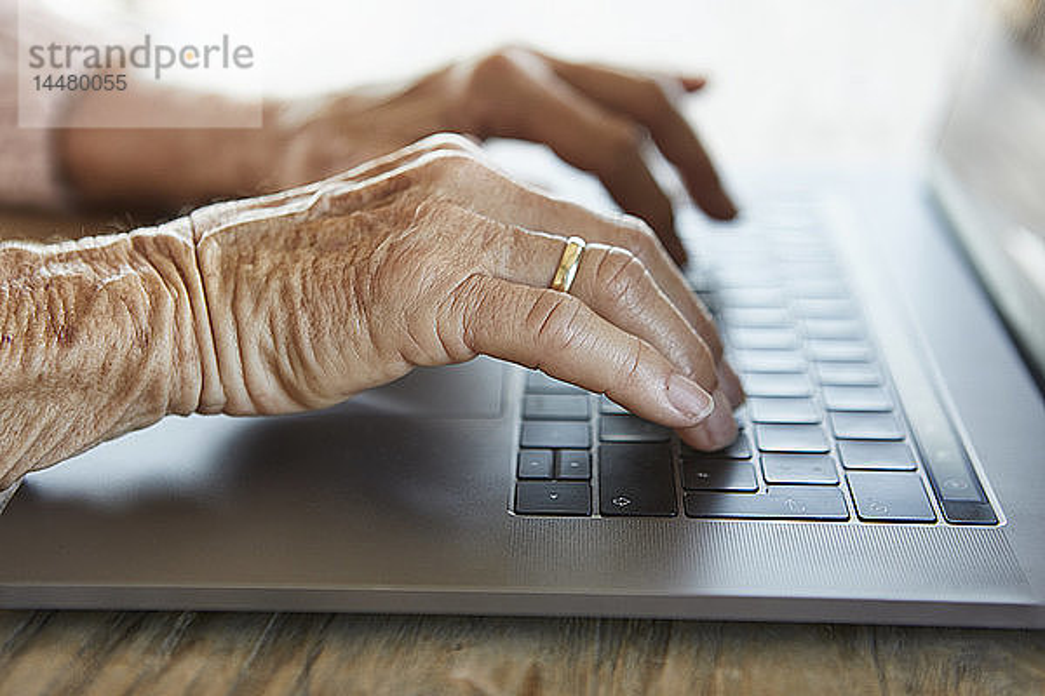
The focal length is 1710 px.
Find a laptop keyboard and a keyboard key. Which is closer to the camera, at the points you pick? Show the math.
Laptop keyboard: pixel (784, 414), depth ~ 43.8 cm
Keyboard key: pixel (772, 503), depth ~ 39.4 cm
Compare the depths: 39.4 < 43.8
Closer to the camera: keyboard key
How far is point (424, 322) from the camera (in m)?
0.402
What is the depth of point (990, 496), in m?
0.399
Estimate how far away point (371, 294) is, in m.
0.405
